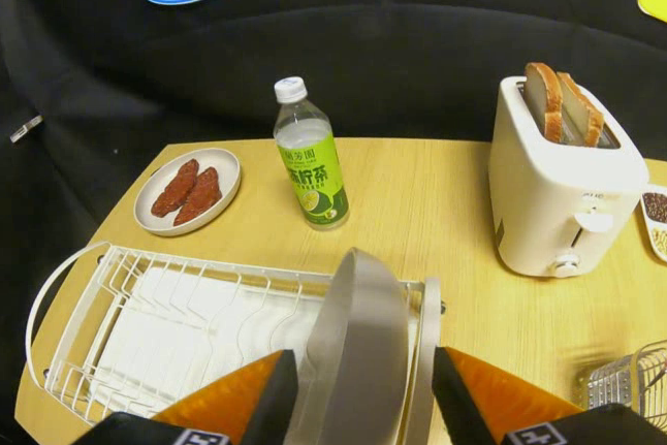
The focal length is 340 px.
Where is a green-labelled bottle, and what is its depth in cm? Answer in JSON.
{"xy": [311, 160], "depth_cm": 33.8}
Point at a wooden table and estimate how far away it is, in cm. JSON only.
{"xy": [442, 197], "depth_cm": 44.7}
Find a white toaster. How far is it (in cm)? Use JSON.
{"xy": [564, 190], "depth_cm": 23.6}
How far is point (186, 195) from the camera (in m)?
0.489
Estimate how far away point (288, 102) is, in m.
0.298
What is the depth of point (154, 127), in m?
0.649
